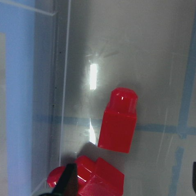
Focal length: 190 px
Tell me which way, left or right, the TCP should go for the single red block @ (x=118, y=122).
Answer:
left
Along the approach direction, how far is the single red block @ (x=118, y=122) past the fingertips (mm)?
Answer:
17 millimetres
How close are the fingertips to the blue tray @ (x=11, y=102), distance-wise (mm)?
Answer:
112 millimetres
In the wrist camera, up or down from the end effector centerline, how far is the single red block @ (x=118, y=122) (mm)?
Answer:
34 millimetres up
